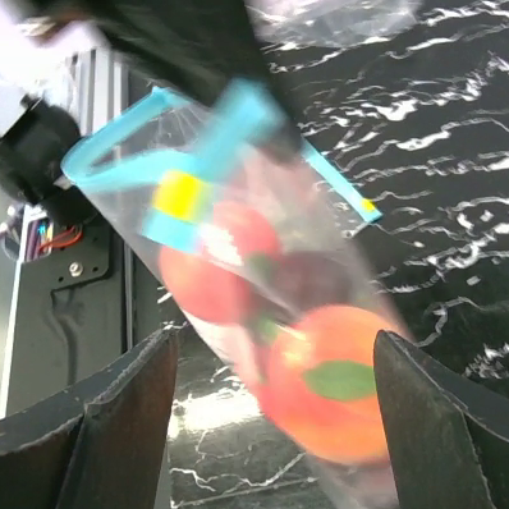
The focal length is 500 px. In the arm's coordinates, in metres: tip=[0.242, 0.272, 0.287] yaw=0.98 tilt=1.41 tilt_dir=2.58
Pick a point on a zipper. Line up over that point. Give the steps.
Zipper: pixel (214, 137)
Spot straight below the gripper: (319, 425)
Gap right in the image ≈ -0.013 m
Gap up in the image ≈ 0.057 m
Image right, in the arm's axes = (cos(yaw), sin(yaw)) = (cos(0.98), sin(0.98)) = (0.557, 0.830)
Image up, in the arm's axes = (-sin(yaw), cos(yaw)) = (-0.830, 0.557)
Move = gap right × image right + gap up × image up = -0.013 × (0.557, 0.830) + 0.057 × (-0.830, 0.557) = (-0.055, 0.021) m
New position = tip + move = (0.242, 0.272) + (-0.055, 0.021) = (0.187, 0.293) m
Length of the move = √((-0.055)² + 0.021²) = 0.059 m
Lined up before moving (within 0.02 m)? 0.059 ≥ 0.02, so no
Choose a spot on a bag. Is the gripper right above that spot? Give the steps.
Bag: pixel (251, 285)
Spot straight below the gripper: (319, 425)
Gap right in the image ≈ -0.010 m
Gap up in the image ≈ 0.026 m
Image right, in the arm's axes = (cos(yaw), sin(yaw)) = (cos(0.98), sin(0.98)) = (0.557, 0.830)
Image up, in the arm's axes = (-sin(yaw), cos(yaw)) = (-0.830, 0.557)
Move = gap right × image right + gap up × image up = -0.010 × (0.557, 0.830) + 0.026 × (-0.830, 0.557) = (-0.027, 0.006) m
New position = tip + move = (0.242, 0.272) + (-0.027, 0.006) = (0.215, 0.278) m
Length of the move = √((-0.027)² + 0.006²) = 0.028 m
Lined up (within 0.02 m)? 0.028 ≥ 0.02, so no
